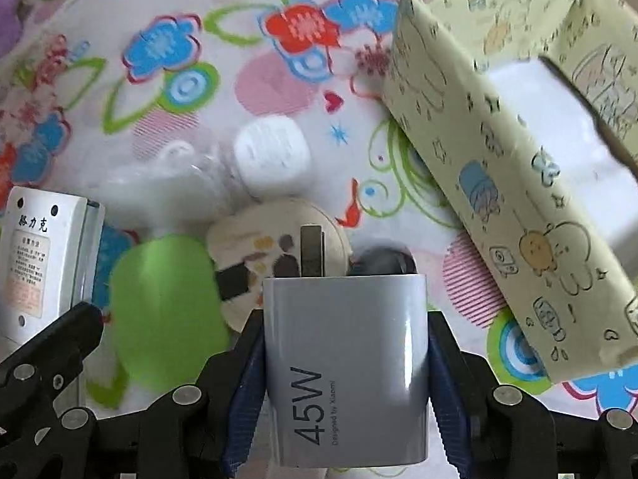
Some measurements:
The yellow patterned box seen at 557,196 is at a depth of 13 cm.
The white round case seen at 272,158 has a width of 5 cm.
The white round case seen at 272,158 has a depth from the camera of 22 cm.
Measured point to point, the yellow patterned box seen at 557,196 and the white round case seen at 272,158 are 15 cm apart.
